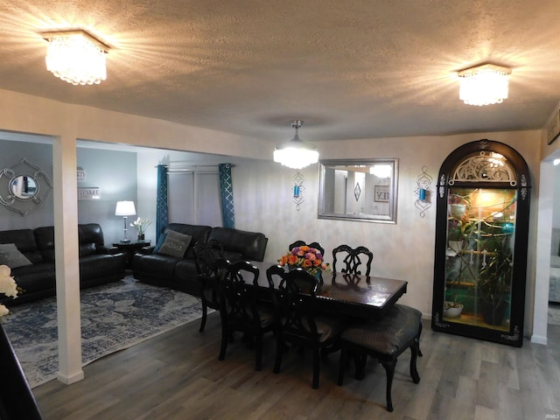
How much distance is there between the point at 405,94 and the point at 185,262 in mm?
4307

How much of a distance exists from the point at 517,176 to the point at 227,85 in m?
3.29

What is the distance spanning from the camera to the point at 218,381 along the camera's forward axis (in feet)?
10.7

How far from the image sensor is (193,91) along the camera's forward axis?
2588 millimetres

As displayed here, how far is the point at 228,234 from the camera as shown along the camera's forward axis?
6.18 m

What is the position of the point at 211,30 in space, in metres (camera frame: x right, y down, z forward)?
(-0.28, -0.74, 1.55)

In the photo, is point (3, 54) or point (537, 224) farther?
point (537, 224)

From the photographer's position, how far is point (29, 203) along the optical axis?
234 inches

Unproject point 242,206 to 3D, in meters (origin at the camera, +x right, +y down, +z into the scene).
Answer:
(-0.63, -0.05, 6.37)

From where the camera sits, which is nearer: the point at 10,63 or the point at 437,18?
the point at 437,18

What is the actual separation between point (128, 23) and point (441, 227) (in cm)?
391

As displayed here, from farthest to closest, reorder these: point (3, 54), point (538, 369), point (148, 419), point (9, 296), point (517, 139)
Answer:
point (517, 139), point (538, 369), point (148, 419), point (3, 54), point (9, 296)

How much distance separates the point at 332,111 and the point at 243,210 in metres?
3.47

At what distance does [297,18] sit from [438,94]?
149cm

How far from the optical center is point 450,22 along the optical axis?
1433 mm

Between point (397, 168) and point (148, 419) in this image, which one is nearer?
point (148, 419)

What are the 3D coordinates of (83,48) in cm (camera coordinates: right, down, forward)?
(-84, -69, 161)

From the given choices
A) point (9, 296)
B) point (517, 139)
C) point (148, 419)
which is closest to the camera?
point (9, 296)

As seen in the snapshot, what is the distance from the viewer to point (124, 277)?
661 cm

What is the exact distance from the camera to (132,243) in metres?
6.97

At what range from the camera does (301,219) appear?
18.5 feet

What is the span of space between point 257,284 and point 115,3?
2581 mm

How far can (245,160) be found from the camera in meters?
6.29
